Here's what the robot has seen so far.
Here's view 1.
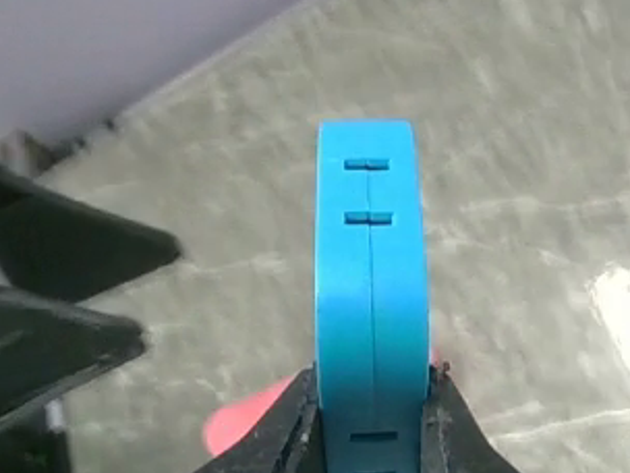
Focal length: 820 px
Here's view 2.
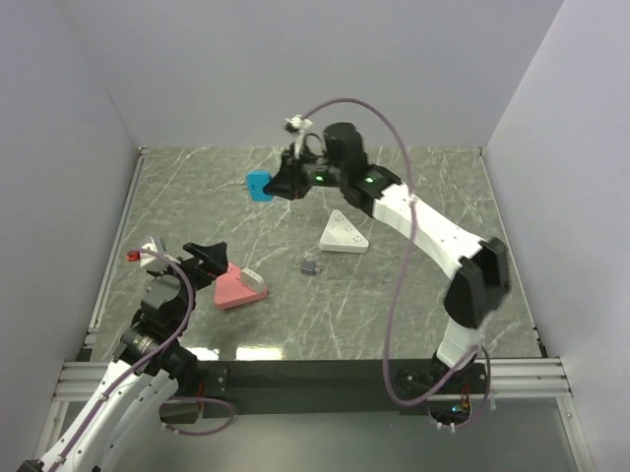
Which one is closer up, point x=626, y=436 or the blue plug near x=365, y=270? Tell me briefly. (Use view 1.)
The blue plug near x=365, y=270, I think.
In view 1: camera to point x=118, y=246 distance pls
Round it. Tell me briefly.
Roughly 36 cm from the viewpoint.
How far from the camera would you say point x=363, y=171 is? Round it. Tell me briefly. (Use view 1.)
Estimated at 13 cm.
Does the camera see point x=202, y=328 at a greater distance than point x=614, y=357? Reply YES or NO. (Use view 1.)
YES.
